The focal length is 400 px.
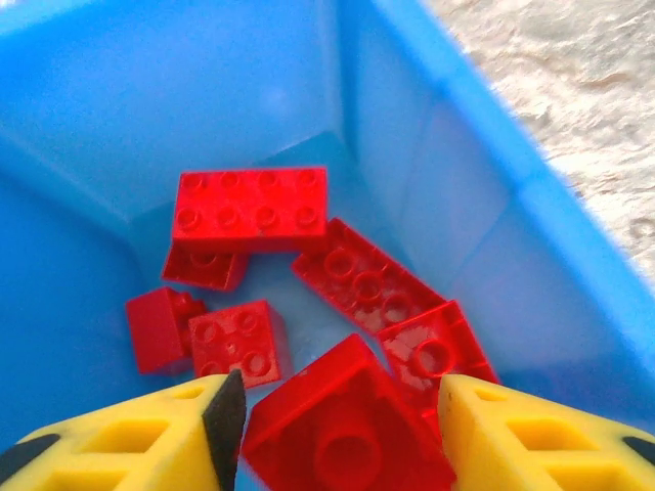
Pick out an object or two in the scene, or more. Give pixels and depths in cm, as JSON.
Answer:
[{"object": "red lego", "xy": [348, 425], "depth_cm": 8.6}, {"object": "blue bin", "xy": [461, 173], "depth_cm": 11.4}]

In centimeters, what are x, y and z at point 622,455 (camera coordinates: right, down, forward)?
(4.1, 3.0, 5.6)

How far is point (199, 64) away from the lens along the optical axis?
0.511 ft

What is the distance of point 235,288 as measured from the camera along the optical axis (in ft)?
0.65

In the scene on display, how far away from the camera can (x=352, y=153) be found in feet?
0.71

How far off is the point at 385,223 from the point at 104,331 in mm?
133

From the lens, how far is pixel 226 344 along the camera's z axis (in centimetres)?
15.5

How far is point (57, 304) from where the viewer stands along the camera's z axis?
131 mm

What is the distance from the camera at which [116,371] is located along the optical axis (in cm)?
14.4

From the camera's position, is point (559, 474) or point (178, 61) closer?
point (559, 474)

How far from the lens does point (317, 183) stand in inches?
6.60

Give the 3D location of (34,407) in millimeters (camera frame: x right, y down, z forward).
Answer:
(-77, 42, 103)

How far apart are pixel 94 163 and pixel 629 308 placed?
193 mm

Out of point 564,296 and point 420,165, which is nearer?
point 564,296

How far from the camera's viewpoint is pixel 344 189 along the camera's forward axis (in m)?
0.21

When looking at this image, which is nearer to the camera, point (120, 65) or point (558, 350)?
point (558, 350)

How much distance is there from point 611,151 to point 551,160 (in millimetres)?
33

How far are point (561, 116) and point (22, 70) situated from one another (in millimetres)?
249
